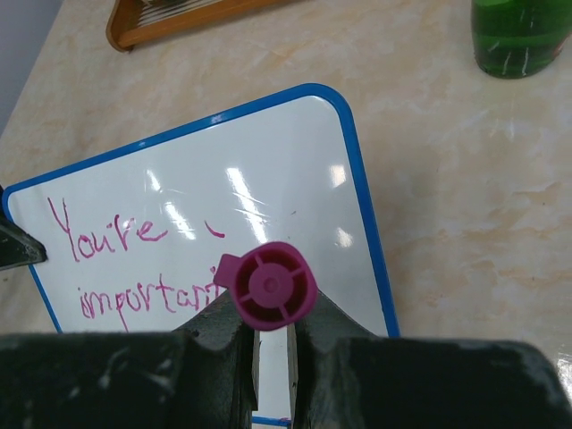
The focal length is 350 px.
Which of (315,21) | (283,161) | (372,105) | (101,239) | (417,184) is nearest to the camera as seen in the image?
(283,161)

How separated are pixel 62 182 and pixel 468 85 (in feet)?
1.089

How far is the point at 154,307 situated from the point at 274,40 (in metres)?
0.321

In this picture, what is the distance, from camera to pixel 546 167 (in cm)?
24.8

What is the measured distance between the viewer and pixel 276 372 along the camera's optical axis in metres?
0.233

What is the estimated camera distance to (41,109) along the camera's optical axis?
0.600 meters

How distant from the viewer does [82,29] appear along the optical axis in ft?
2.054

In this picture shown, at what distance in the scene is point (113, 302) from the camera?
0.903 ft

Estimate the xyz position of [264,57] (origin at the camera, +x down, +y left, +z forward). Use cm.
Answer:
(-18.5, 2.5, 40.3)

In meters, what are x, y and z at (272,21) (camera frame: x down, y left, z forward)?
(-0.236, 0.017, 0.417)

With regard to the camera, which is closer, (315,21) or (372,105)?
(372,105)

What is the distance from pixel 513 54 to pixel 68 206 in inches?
13.74

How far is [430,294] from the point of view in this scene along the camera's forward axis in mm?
255

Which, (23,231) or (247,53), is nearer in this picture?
(23,231)

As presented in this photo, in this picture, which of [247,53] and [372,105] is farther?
[247,53]

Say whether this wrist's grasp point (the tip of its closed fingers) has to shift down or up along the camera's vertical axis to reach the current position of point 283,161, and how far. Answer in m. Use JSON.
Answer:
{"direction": "up", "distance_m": 0.050}

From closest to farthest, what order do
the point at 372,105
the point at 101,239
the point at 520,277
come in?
the point at 520,277
the point at 101,239
the point at 372,105

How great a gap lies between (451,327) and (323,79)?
0.847 ft

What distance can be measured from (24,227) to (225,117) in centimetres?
22.0

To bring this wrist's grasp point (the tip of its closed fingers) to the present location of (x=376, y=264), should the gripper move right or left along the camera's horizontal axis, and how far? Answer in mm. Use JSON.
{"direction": "right", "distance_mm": 51}

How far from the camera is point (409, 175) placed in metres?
0.289

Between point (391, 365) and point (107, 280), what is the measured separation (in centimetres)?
28.1

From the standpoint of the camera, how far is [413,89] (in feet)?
1.022

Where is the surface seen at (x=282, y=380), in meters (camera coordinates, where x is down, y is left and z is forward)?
(0.109, 0.002, 0.233)

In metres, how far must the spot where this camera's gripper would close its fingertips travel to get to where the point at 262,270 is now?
0.074

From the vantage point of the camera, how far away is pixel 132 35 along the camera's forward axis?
1.632ft

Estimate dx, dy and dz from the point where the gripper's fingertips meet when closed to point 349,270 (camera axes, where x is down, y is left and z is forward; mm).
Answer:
(9, -38, 42)
